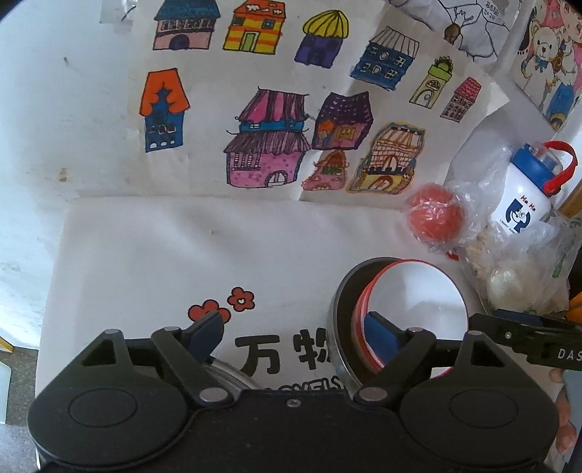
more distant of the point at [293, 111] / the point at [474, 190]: point at [474, 190]
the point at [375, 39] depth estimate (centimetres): 16.5
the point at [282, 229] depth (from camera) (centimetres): 26.8
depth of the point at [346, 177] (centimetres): 28.6
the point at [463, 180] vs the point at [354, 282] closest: point at [354, 282]
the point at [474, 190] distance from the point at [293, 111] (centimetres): 25.5
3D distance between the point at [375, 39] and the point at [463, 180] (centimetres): 24.3
